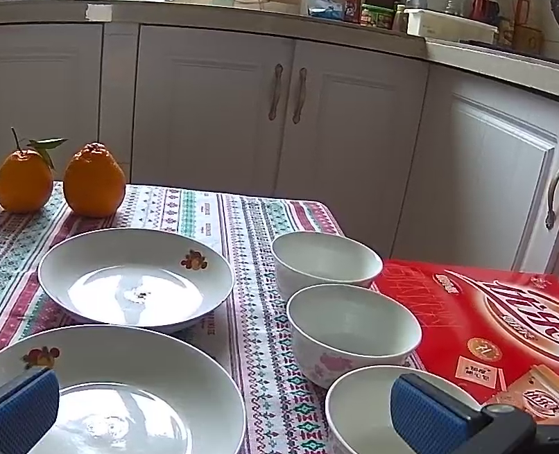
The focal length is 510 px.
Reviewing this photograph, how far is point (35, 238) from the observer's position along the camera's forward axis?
547mm

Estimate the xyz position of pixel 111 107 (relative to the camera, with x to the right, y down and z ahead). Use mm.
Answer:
(-409, -298, 1203)

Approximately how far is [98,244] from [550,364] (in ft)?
1.632

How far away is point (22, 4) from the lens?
3.382 feet

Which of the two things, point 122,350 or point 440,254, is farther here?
point 440,254

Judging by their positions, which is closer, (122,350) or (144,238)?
(122,350)

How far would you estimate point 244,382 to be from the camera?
0.387 meters

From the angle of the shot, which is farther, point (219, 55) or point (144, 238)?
point (219, 55)

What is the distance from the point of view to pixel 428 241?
4.292 feet

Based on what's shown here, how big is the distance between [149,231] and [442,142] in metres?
0.923

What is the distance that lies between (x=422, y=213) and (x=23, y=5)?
3.730 ft

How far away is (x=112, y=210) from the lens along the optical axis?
2.054ft

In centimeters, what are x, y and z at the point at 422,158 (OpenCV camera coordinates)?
(39.0, -18.7, 135.8)

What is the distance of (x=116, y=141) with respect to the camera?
4.067ft

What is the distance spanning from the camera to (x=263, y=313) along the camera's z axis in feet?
1.592

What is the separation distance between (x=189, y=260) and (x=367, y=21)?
1285 millimetres

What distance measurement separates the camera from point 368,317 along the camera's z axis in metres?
0.438
